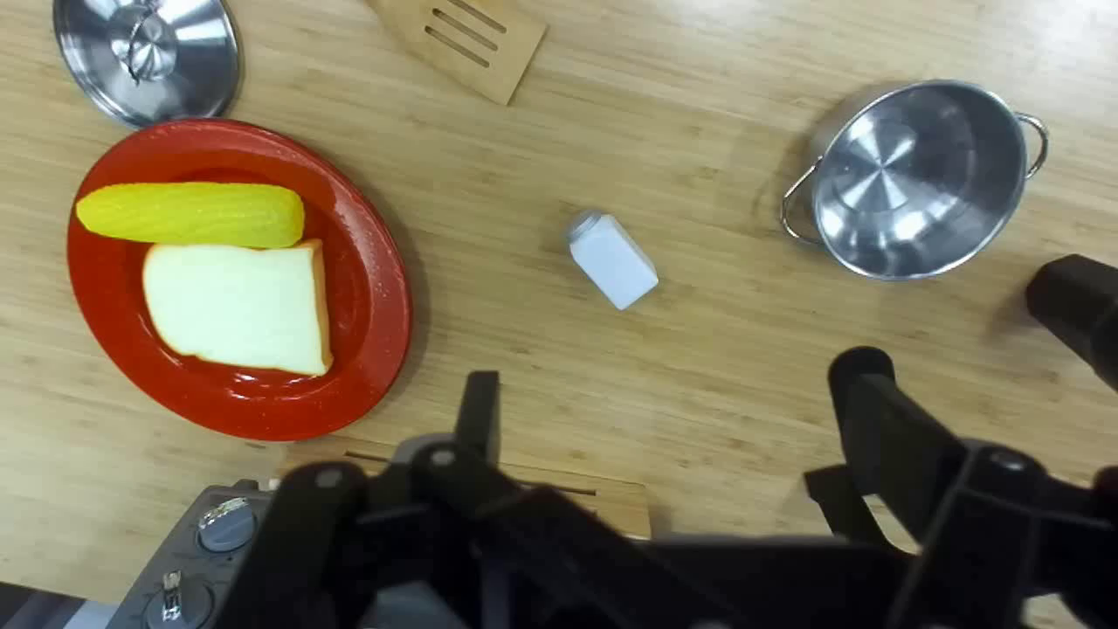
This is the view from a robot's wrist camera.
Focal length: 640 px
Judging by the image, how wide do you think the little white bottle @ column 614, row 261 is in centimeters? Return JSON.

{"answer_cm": 4.1}

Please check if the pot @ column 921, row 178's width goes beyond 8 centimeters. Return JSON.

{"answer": true}

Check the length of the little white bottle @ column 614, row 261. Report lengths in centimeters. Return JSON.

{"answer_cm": 7.1}

